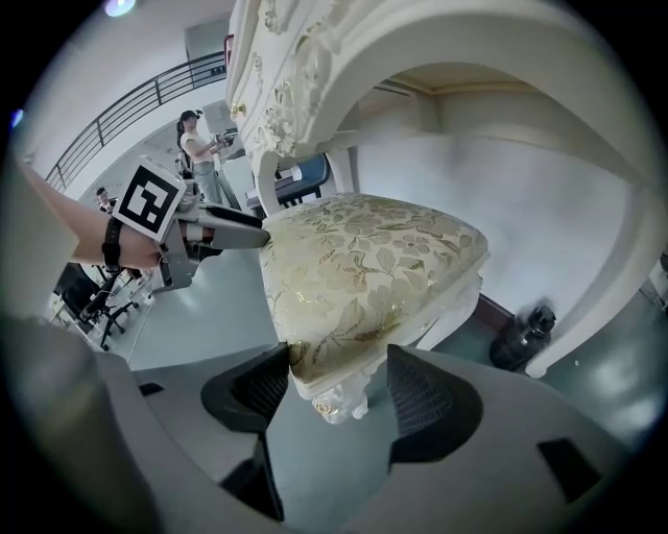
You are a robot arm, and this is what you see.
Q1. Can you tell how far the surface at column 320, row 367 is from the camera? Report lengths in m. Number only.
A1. 0.089

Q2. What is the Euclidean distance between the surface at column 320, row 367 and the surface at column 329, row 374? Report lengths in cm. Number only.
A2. 0.7

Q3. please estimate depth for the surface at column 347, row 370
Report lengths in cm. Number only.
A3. 9.2

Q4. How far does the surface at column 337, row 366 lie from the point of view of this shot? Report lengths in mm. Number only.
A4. 92

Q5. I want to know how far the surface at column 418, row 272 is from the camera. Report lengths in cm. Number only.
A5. 12.3

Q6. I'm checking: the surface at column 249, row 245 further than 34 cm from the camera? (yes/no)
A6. no

